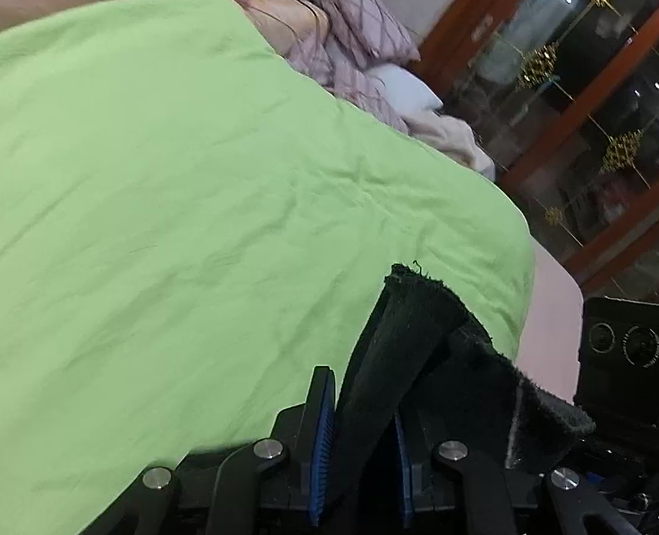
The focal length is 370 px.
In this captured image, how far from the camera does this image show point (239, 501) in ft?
0.203

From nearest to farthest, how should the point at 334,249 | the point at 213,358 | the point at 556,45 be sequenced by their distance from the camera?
1. the point at 213,358
2. the point at 334,249
3. the point at 556,45

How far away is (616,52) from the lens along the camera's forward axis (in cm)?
121.6

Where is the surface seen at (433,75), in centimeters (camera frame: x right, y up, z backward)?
(49.8, 96.7, -161.8)

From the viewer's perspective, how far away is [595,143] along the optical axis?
5.061 feet

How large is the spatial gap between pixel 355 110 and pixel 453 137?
0.844m

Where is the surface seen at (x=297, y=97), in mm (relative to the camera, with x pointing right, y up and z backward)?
(-46, 232, -467)

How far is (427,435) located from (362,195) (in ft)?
1.103

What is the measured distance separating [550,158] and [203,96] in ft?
6.520

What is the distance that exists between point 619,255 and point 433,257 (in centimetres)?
219.7

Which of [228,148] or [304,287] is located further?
[228,148]

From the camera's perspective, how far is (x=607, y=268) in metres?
1.877

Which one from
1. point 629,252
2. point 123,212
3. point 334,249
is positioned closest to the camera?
point 123,212

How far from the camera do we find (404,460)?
0.077 metres

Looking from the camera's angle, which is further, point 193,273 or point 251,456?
point 193,273

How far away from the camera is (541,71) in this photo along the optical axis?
1.498m

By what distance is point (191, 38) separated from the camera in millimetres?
416

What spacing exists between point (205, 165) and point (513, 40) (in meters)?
1.909

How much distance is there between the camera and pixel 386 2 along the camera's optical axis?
127.2 cm

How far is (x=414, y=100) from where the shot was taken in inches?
49.82

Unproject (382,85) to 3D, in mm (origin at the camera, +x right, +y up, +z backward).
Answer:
(176, 640, -1176)

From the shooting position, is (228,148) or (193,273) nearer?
(193,273)

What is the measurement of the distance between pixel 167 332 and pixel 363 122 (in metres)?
0.398
